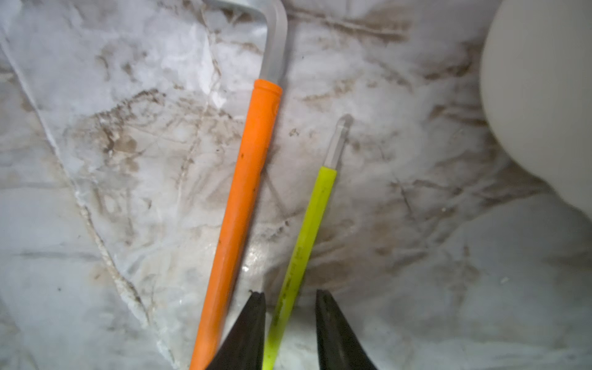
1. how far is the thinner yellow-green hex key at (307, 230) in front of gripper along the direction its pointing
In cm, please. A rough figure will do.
1 cm
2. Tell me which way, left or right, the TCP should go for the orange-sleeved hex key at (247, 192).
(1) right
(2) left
(2) left
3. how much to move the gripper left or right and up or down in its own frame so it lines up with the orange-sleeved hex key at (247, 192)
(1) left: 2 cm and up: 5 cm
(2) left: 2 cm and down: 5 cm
(1) left: 2 cm and up: 5 cm
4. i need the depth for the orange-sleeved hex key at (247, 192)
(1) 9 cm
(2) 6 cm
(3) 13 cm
(1) 9 cm
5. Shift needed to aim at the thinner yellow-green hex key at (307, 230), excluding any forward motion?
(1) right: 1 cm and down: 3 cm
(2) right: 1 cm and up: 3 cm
(2) right: 1 cm and up: 3 cm
